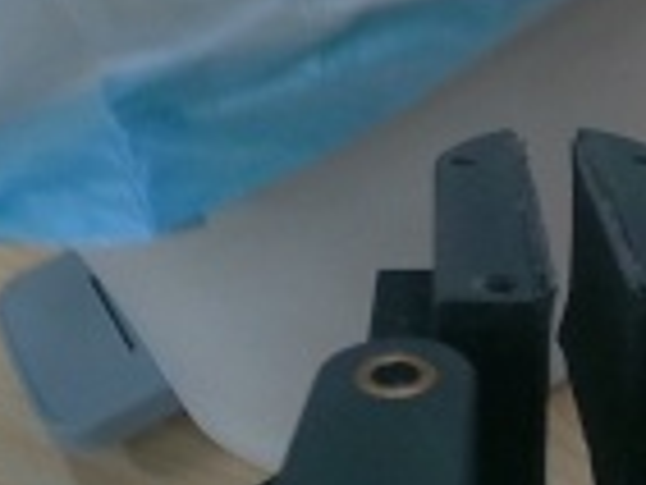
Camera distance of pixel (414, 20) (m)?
0.152m
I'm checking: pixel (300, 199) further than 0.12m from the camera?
yes
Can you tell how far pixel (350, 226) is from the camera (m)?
0.198m
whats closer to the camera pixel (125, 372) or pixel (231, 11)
pixel (231, 11)
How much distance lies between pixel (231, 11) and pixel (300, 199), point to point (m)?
0.053m
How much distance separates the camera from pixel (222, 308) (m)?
0.215m
